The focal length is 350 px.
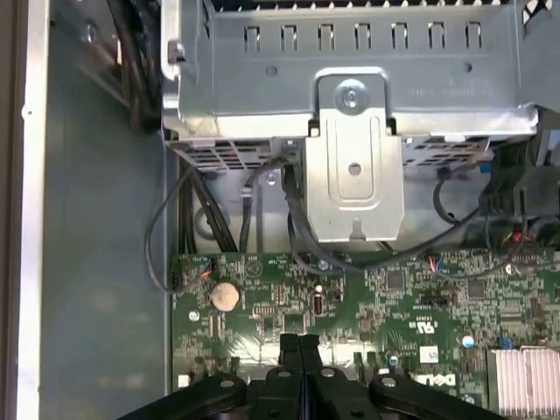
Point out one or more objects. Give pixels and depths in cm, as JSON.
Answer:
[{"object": "round coin battery", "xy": [227, 296], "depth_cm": 24.6}, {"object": "metal drive cage", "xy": [350, 131], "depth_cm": 17.4}]

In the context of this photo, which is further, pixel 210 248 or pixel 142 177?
pixel 210 248

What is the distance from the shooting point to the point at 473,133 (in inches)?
7.02

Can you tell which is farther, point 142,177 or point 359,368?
point 359,368

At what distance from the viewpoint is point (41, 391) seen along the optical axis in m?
0.106

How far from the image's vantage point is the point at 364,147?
173 mm

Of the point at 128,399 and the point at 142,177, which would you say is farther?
the point at 142,177

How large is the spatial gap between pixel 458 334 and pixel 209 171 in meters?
0.218

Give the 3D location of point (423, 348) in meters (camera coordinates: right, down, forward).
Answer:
(0.104, 0.097, 0.247)

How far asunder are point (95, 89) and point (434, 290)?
0.800ft

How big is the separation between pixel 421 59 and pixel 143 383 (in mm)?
239

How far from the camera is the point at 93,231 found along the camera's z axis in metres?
0.154

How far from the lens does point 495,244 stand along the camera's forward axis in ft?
0.806

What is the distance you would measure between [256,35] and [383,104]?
0.244ft

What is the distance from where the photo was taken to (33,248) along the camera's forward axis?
0.106 metres

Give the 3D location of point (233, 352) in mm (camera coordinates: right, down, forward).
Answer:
(-32, 99, 249)

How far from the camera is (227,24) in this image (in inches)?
7.02

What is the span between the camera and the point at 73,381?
5.23 inches
